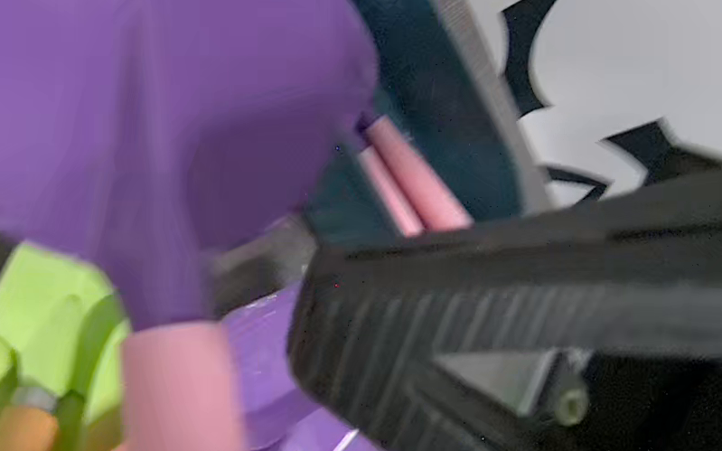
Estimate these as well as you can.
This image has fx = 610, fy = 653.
**pixel 693,443 vs pixel 97,359, which is further away**
Pixel 97,359.

**From the camera, how far is pixel 3,437 (millimetres)?**
Roughly 186 mm.

**Compute the norm of the vector from pixel 3,437 to pixel 476,136. I need it in millimetres.**
Roughly 360 mm.

**Taking depth into account, what's the distance between pixel 693,443 and pixel 436,287 (millimetres)?**
Roughly 48 mm.

**Pixel 528,71 is less than 1000 mm from camera, true?**
Yep.

**How much distance separates the camera from pixel 436,287 (millimetres)?**
Roughly 73 mm.

**How far from the camera would you say pixel 512,104 is (millimetres)?**
Roughly 750 mm.

